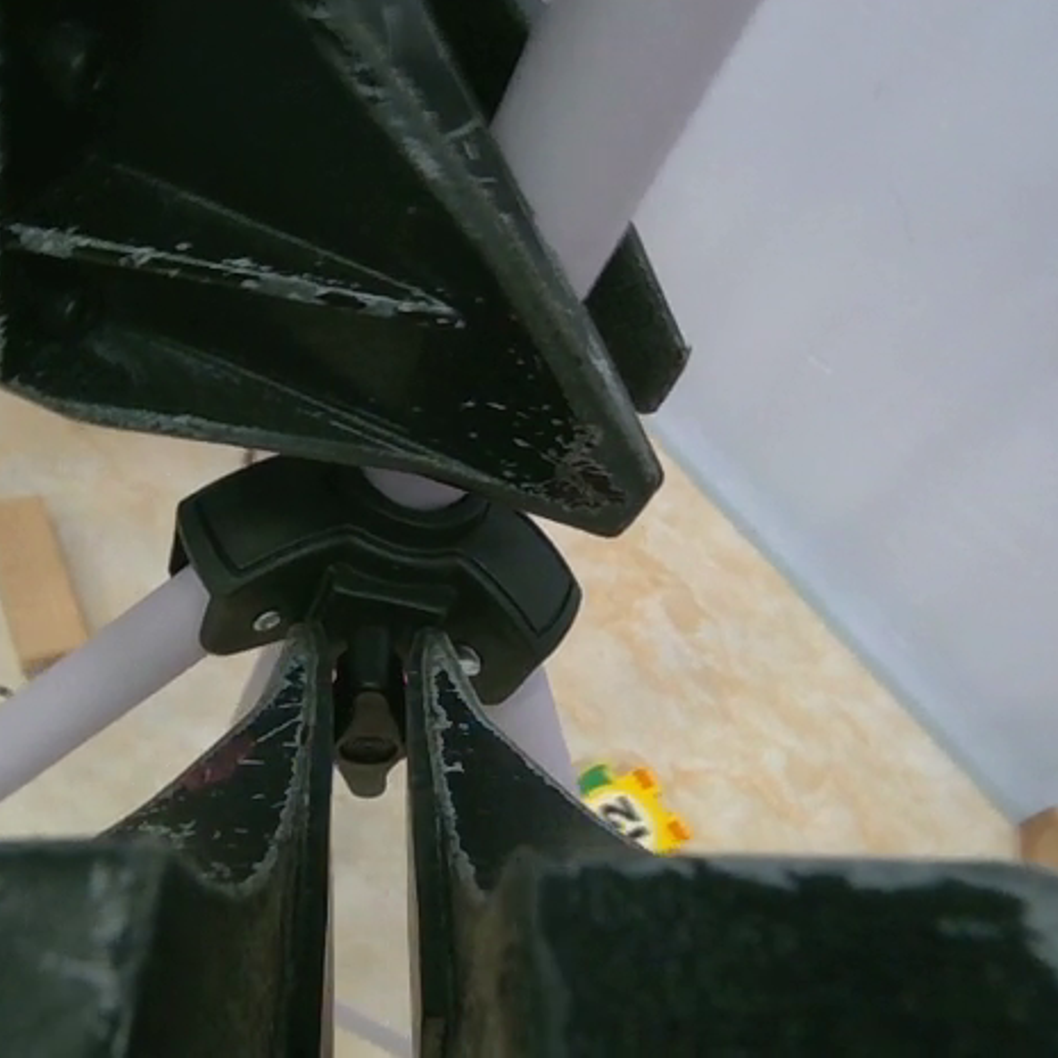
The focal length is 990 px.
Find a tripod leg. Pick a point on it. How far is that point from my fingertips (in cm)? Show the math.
Where the fingertips would meet: pixel (381, 655), depth ≈ 14.9 cm
Tripod leg: pixel (142, 649), depth ≈ 14.8 cm
Ahead = object depth - fingertip depth = 14.8 - 14.9 = -0.1 cm
Right of the fingertips ≈ -3.6 cm
Down from the fingertips ≈ -0.1 cm
Distance = sqrt(ahead^2 + right^2 + down^2) = sqrt((-0.1)^2 + (-3.6)^2 + (-0.1)^2) = 3.6 cm
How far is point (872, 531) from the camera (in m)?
0.552
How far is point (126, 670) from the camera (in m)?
0.150
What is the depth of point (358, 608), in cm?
13.6
